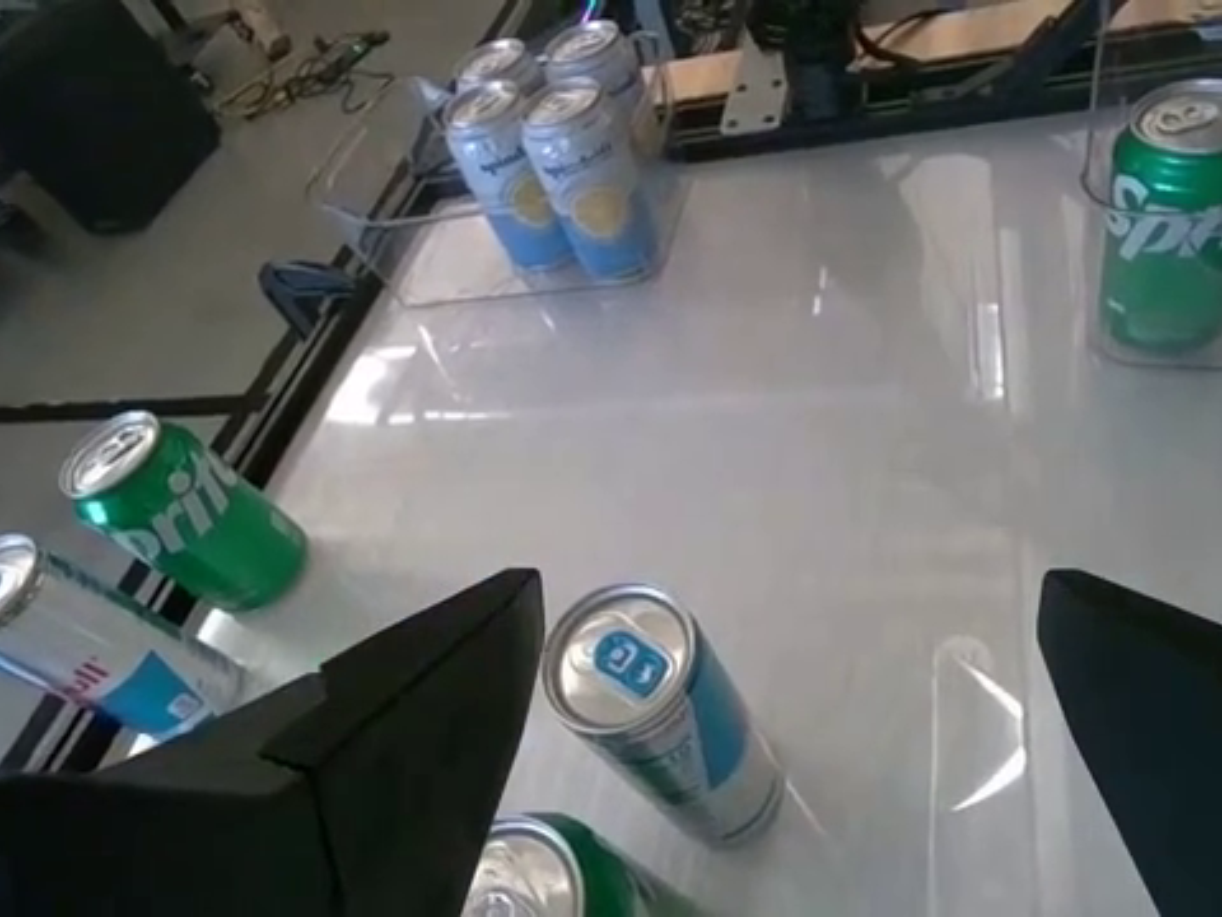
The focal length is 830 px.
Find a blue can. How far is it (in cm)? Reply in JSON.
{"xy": [579, 141], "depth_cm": 51.4}
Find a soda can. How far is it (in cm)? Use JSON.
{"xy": [635, 678], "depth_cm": 25.1}
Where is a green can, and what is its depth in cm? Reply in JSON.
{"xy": [159, 495], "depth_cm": 41.2}
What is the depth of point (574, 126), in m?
0.51
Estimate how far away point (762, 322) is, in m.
0.54
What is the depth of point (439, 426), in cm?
55.6
